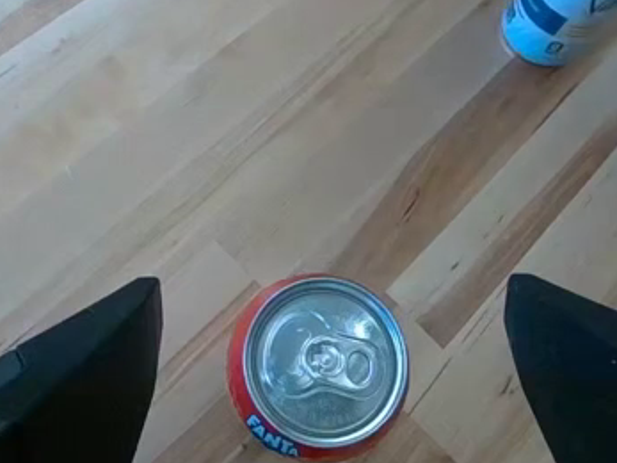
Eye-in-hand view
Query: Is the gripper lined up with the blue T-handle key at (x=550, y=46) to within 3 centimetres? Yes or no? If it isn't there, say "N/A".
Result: N/A
